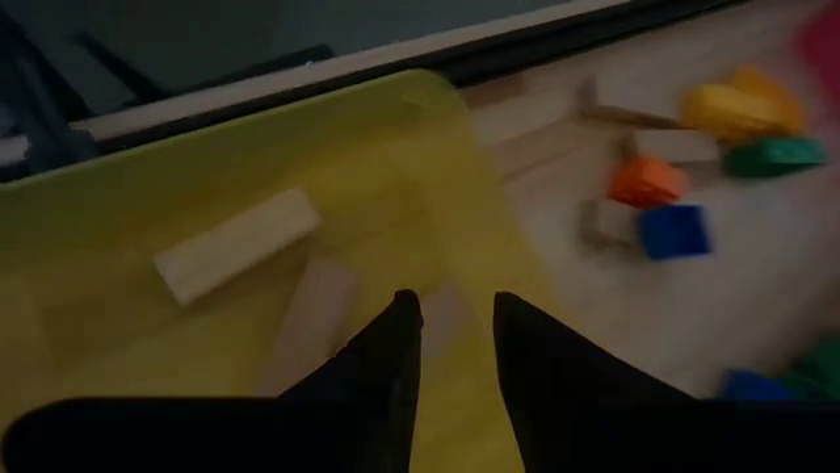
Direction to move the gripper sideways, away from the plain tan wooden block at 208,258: right.
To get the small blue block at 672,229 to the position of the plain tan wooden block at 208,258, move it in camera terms 245 millimeters to the left, 15 millimeters down and 59 millimeters back.
